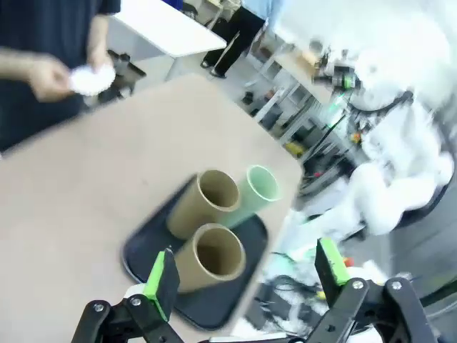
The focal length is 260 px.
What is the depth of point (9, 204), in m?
0.35
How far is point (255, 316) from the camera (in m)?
0.67
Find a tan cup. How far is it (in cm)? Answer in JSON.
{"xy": [211, 259], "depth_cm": 44.1}
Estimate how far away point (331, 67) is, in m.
0.69
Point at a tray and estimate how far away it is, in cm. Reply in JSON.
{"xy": [207, 307], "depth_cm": 46.7}
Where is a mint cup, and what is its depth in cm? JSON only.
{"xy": [267, 187], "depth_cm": 56.0}
